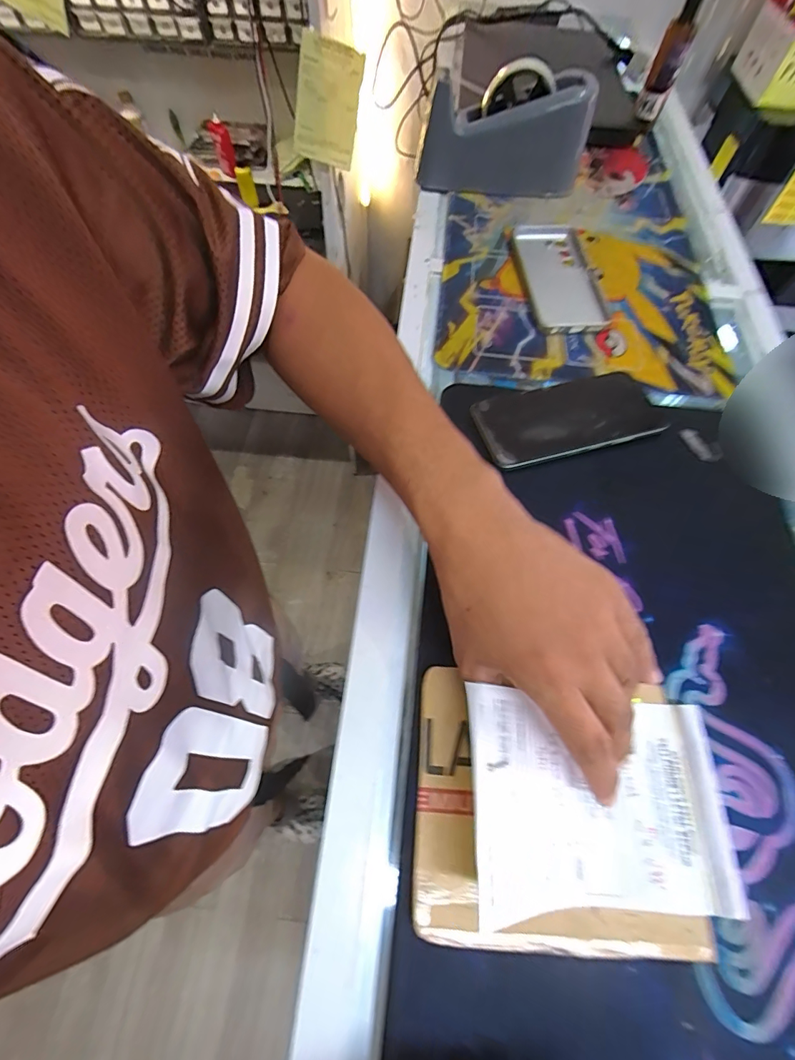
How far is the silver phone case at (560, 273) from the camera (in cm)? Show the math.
Opposite edges: (540, 226), (577, 333)
True size across the line of sight ≈ 12.8 cm
Size in the image = √((577 − 540)² + (333 − 226)²) = 113 px
Focal length ≈ 430 px
Depth = focal length × true size ÷ size in the image = 430 × 12.8 ÷ 113 = 48.7 cm
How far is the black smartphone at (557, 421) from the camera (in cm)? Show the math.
Opposite edges: (480, 437), (647, 396)
True size across the line of sight ≈ 15.7 cm
Size in the image = √((647 − 480)² + (437 − 396)²) = 172 px
Depth = focal length × true size ÷ size in the image = 430 × 15.7 ÷ 172 = 39.2 cm
